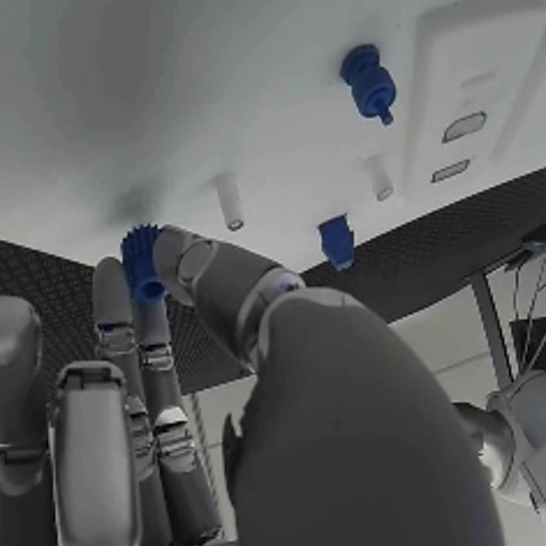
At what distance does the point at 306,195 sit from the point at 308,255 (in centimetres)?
8.1

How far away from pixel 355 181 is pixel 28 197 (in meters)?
0.156

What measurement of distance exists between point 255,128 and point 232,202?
27 millimetres

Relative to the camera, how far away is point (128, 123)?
0.302 ft

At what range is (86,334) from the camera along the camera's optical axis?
23.5cm

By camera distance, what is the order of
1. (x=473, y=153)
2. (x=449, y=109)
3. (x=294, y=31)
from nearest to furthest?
(x=294, y=31) → (x=449, y=109) → (x=473, y=153)

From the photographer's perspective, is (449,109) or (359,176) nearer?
(449,109)

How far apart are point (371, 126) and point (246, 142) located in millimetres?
56

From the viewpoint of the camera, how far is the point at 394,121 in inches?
5.28

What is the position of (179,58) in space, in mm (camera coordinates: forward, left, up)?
(82, 25, 50)

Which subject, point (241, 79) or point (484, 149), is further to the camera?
point (484, 149)

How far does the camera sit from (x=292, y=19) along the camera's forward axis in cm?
8.4

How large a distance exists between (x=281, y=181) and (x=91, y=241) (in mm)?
92

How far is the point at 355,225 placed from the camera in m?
0.224

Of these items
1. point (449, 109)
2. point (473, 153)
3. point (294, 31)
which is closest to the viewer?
point (294, 31)

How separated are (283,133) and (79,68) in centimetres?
7.7

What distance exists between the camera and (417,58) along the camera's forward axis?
104mm

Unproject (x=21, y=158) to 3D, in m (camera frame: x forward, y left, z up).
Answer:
(0.079, 0.077, 0.034)

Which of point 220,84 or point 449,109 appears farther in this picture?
point 449,109

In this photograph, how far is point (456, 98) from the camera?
121mm

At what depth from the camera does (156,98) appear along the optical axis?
90 mm

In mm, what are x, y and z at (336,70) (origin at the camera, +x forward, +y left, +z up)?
(105, -23, 57)

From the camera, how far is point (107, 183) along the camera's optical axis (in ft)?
0.356
